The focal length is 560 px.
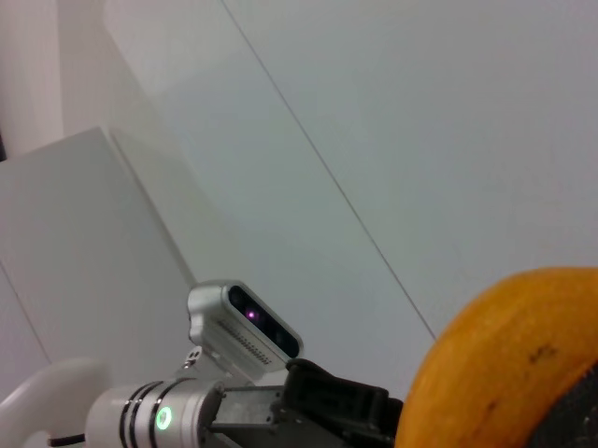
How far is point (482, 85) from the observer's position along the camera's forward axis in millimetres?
440

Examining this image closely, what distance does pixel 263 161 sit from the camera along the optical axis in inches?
31.91

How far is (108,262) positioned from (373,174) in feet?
3.135

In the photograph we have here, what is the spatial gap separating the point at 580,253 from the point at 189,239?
958mm

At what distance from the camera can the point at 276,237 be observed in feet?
2.895

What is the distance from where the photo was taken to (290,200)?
0.796 m

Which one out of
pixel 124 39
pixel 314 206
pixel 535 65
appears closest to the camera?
pixel 535 65

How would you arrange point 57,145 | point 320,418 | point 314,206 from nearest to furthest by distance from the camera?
point 320,418
point 314,206
point 57,145

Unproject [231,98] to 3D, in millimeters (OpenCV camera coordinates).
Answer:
(-106, -182, 806)

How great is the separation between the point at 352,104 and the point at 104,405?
1.215 ft

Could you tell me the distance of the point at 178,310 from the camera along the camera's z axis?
138.2 centimetres

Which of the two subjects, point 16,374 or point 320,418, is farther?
point 16,374

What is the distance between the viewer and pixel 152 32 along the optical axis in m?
0.917

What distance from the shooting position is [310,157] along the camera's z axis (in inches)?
27.70

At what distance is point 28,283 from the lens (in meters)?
1.331

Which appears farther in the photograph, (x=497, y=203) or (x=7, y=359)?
(x=7, y=359)

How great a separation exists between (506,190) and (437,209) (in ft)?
0.295

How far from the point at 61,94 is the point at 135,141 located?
446mm

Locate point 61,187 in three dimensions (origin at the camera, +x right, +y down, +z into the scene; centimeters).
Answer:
(-59.6, -9.5, 139.3)

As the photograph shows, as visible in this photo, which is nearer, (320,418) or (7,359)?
(320,418)

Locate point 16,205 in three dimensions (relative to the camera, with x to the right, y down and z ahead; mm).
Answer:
(-689, -49, 1361)

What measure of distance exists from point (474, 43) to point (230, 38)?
15.52 inches

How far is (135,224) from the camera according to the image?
1.412 meters
